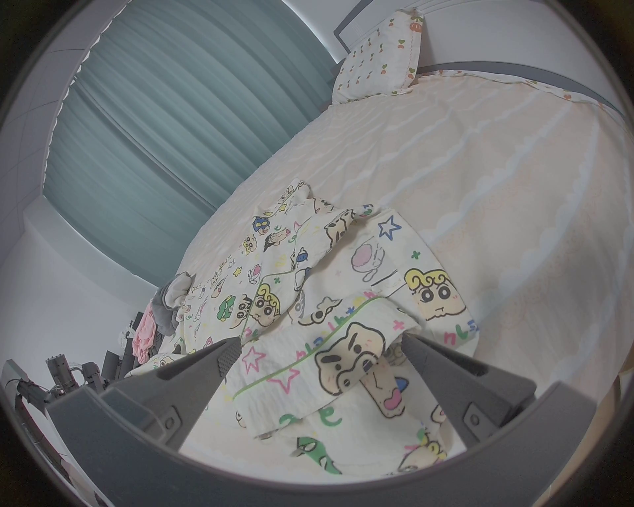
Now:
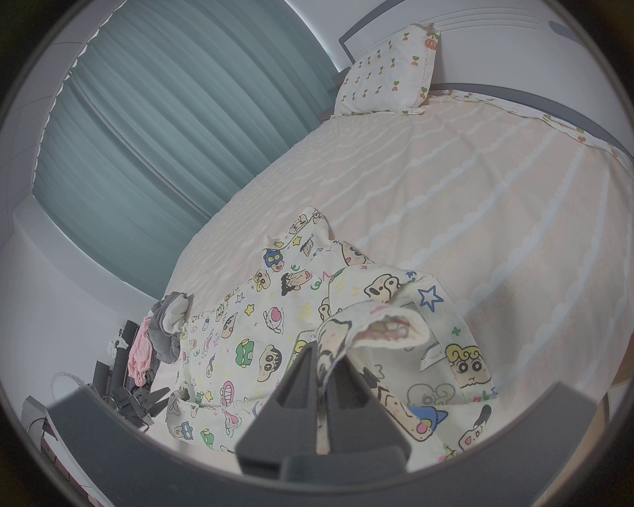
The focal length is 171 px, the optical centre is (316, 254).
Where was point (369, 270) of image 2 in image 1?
[333, 212]
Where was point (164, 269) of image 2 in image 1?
[173, 262]
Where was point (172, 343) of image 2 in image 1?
[173, 316]
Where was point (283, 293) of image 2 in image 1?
[264, 250]
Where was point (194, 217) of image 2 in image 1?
[201, 209]
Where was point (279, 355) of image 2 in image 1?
[250, 303]
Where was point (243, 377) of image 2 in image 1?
[221, 329]
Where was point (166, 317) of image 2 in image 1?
[168, 292]
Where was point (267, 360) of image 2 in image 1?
[240, 309]
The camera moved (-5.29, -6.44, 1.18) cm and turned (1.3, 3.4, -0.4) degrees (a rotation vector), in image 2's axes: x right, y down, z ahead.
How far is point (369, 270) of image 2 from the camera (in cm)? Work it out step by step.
Match in image 1: (333, 212)
Lens distortion: small
Corrected for the turn = (333, 212) rotated by (-1.3, -3.4, 0.4) degrees = (323, 216)
Disparity in y = 216 - 270 = -54 px
Pixels from centre = 216 - 254 = -38 px
Depth = (focal length · move down - pixels from centre · move ahead) / disparity = (171 · (-6.44) - (-38) · 1.18) / (-54) = (-1101.24 - (-44.84)) / (-54) = -1056.4 / (-54) = 19.6 cm
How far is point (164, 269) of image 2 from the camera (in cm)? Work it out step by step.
Match in image 1: (173, 262)
Lens distortion: too large to triangulate
Estimated depth ≈ 163.3 cm
